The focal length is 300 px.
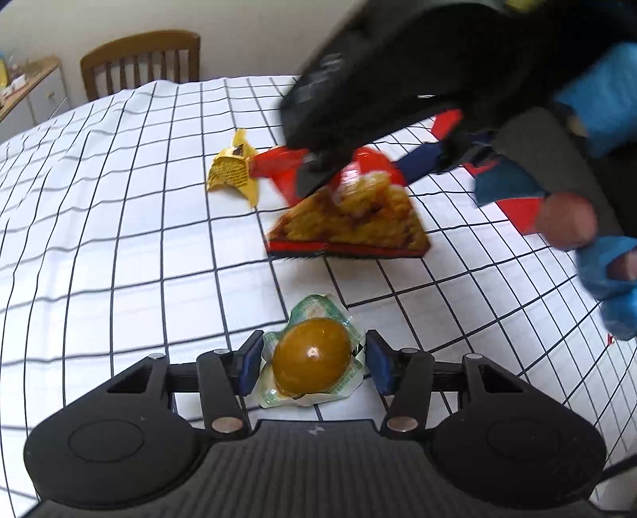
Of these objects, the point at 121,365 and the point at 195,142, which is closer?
the point at 121,365

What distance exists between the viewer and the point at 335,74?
0.215 feet

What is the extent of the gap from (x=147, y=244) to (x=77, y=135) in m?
0.274

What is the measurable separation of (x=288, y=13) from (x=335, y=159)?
3.688 feet

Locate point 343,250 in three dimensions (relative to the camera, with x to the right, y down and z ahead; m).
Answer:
(0.015, -0.008, 0.163)

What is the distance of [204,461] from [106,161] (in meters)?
0.326

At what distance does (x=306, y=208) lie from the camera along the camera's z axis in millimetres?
143

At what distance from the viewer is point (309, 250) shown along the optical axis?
6.20 inches

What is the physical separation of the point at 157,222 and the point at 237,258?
3.06 inches

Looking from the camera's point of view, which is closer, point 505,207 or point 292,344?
point 292,344

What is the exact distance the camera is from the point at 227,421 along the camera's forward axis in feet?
0.200

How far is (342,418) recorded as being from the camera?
0.149 metres

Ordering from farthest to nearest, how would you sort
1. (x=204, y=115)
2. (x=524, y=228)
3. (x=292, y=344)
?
(x=204, y=115) → (x=524, y=228) → (x=292, y=344)

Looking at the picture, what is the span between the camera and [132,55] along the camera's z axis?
67.0 centimetres

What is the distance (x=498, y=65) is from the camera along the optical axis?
2.13 inches

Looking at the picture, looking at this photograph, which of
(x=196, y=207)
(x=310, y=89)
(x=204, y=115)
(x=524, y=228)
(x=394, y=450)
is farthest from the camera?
(x=204, y=115)

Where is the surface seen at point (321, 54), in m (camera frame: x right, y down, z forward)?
(0.002, -0.060, 0.069)

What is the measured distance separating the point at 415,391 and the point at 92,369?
0.177 metres

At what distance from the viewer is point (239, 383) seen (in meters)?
0.097

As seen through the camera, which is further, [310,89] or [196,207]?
[196,207]

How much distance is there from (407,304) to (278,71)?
1.144 m

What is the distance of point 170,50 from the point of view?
2.265 ft

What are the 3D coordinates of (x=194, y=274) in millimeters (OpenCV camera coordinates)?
(-82, 6, 189)
